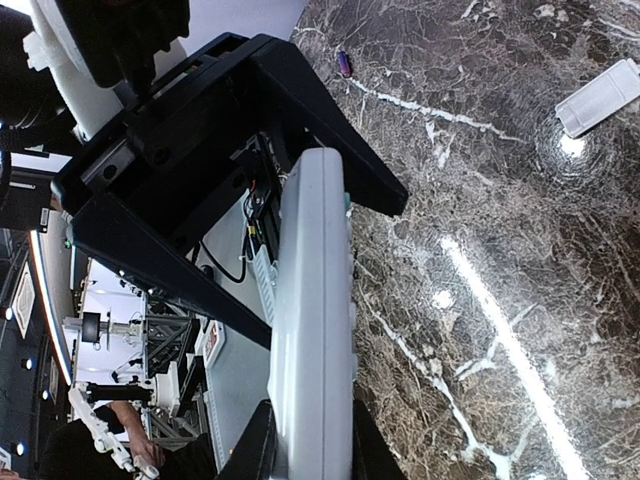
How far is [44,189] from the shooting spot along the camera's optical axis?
0.788m

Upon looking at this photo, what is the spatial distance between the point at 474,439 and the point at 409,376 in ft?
0.235

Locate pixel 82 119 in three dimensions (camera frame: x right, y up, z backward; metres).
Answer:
(-0.104, 0.055, -0.126)

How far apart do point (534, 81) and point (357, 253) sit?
0.208m

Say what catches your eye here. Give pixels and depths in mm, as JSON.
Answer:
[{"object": "remote", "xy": [315, 301], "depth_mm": 80}]

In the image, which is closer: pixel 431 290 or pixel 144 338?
pixel 431 290

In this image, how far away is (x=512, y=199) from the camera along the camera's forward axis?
18.3cm

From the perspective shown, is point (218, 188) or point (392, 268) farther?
point (392, 268)

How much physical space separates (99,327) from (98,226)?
362.6 cm

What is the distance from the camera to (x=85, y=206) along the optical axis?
0.304 feet

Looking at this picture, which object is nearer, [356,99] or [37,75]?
[37,75]

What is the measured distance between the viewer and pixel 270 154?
1.807 ft

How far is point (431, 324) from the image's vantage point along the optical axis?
226 millimetres

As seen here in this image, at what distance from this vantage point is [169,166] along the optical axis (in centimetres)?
12.0

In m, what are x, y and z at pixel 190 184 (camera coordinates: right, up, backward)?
(-0.053, 0.025, -0.144)

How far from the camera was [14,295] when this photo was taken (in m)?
3.435

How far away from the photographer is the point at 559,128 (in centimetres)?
15.5

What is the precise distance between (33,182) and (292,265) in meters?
0.876
